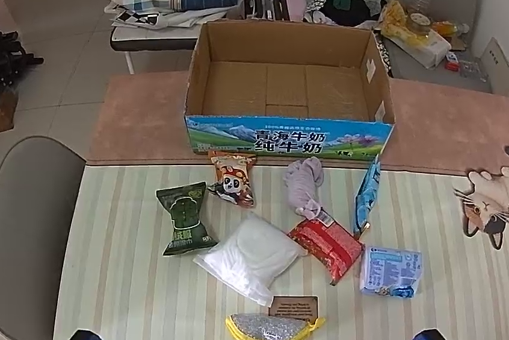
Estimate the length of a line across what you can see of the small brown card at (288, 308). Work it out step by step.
Physical span: about 7.6 cm
Edge pixels: (268, 308), (317, 309)
Span in pixels = sqrt((317 - 268)^2 + (309 - 308)^2) = 49 px
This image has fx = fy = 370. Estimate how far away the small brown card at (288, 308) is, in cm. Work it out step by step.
Depth = focal length * physical span / span in pixels = 370 * 7.6 / 49 = 57.4 cm
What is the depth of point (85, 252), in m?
0.582
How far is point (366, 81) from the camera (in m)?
0.693
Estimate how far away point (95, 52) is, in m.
1.835
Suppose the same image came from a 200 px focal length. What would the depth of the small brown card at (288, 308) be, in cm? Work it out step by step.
Depth = focal length * physical span / span in pixels = 200 * 7.6 / 49 = 31.0 cm
